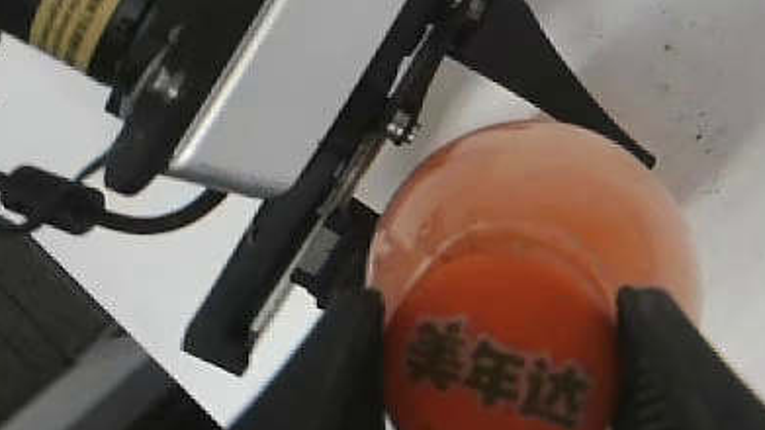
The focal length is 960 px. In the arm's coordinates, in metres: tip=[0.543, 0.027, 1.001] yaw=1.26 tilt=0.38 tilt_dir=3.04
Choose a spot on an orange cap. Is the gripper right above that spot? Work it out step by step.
Orange cap: at (497, 387)
Going straight down, the gripper lands at: (503, 367)
Offset right in the image: about 0.000 m
Offset up in the image: about 0.000 m
Image right, in the arm's axes = (cos(yaw), sin(yaw)) = (cos(1.26), sin(1.26)) = (0.306, 0.952)
Image up, in the arm's axes = (-sin(yaw), cos(yaw)) = (-0.952, 0.306)
Move = offset right * image right + offset up * image up = 0.000 * (0.306, 0.952) + 0.000 * (-0.952, 0.306) = (0.000, 0.000) m
Goal = tip + move = (0.543, 0.027) + (0.000, 0.000) = (0.543, 0.027) m
Length of the move = sqrt(0.000^2 + 0.000^2) = 0.000 m
Lined up (within 0.02 m)? 0.000 < 0.02, so yes
